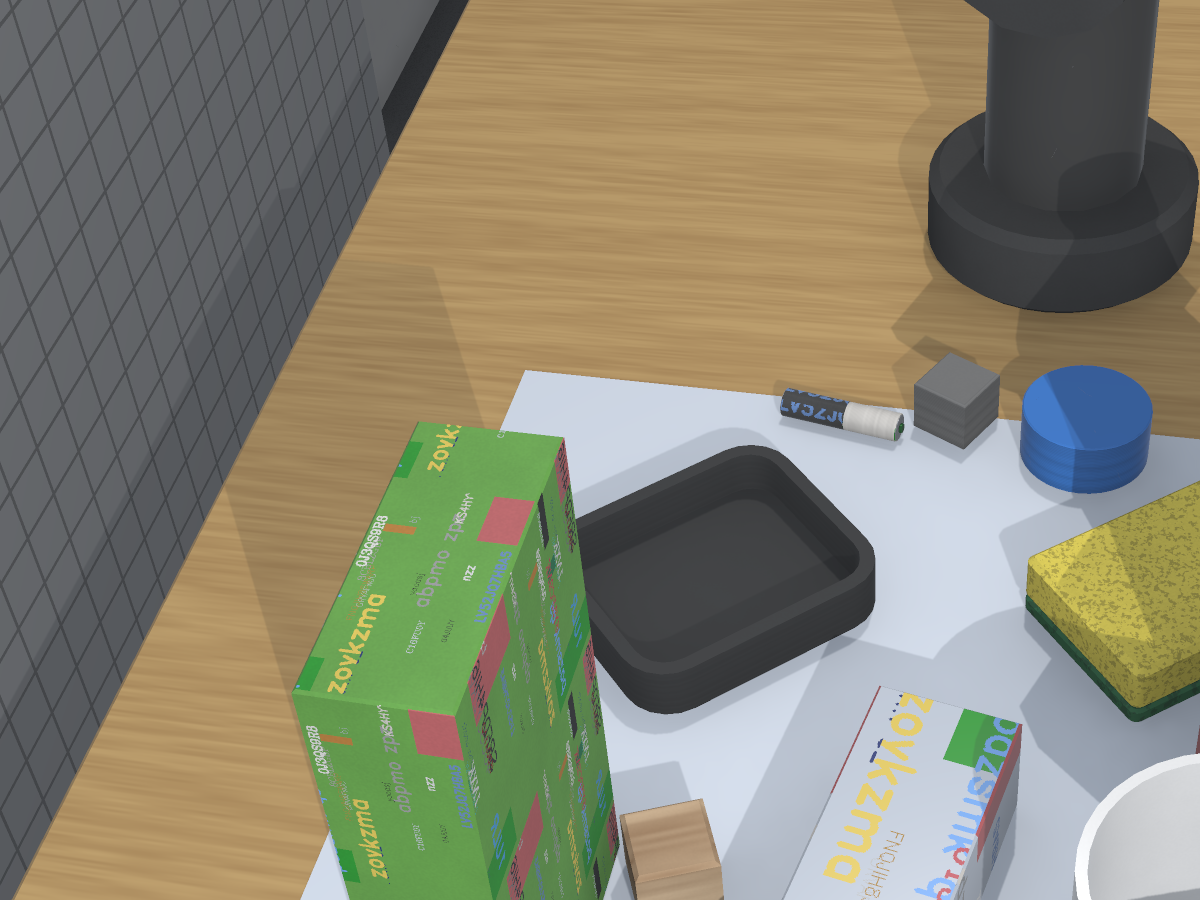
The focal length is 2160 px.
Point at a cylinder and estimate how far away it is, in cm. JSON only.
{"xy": [1085, 429], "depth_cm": 74.2}
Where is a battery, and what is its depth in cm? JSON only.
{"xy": [842, 414], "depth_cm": 77.7}
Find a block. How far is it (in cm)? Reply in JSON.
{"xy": [672, 853], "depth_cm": 62.2}
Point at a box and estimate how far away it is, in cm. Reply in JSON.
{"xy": [464, 684], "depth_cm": 48.4}
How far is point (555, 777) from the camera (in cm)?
57.1
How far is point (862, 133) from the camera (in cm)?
92.0
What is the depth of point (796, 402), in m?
0.784
